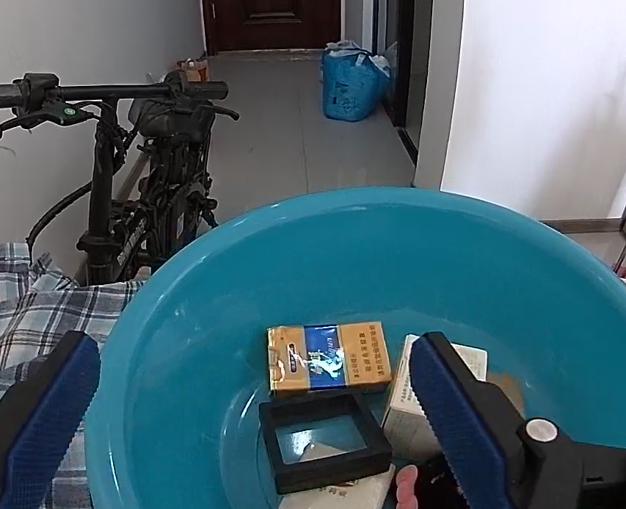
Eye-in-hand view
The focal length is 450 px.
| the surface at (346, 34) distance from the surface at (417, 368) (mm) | 3880 |
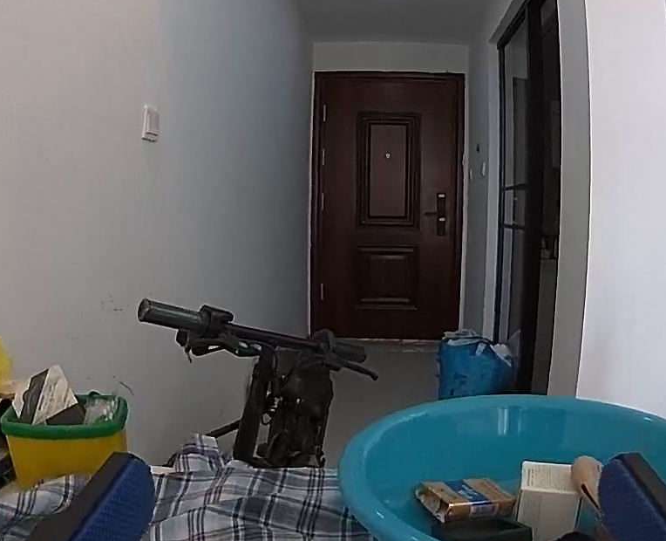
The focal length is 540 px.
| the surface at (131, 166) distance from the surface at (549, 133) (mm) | 1835 |
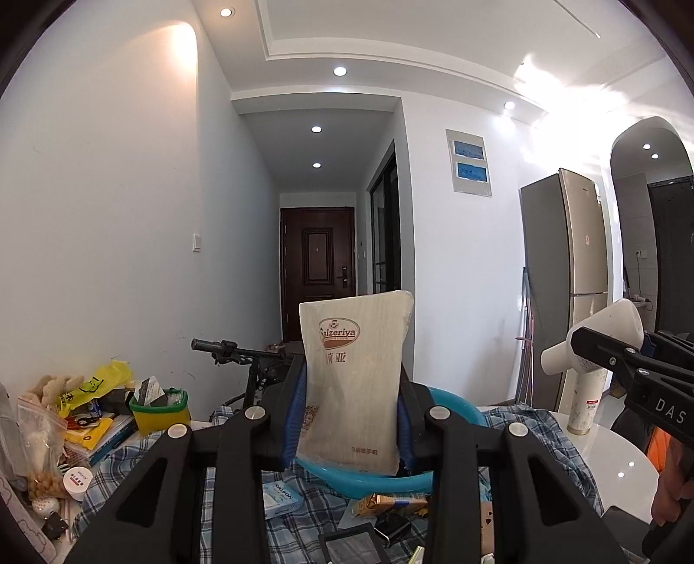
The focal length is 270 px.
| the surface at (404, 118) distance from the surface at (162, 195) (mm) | 1610 |
